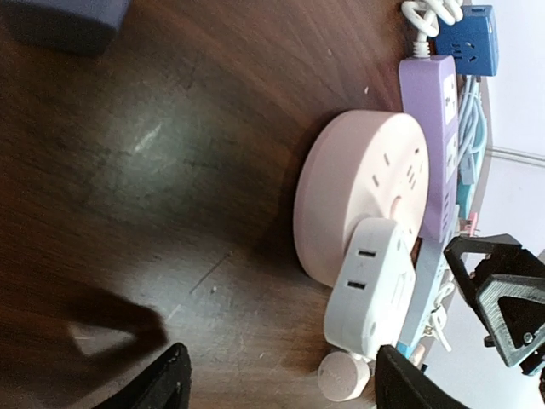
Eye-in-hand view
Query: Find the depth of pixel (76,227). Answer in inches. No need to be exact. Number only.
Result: 3
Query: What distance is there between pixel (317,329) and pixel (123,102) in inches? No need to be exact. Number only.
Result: 6
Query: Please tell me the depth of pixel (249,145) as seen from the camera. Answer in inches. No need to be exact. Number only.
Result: 4
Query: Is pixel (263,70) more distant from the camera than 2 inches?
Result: Yes
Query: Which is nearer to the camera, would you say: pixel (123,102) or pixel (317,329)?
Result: pixel (123,102)
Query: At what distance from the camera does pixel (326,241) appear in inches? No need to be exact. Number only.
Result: 5
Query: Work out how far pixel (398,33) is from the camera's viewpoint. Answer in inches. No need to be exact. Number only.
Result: 6
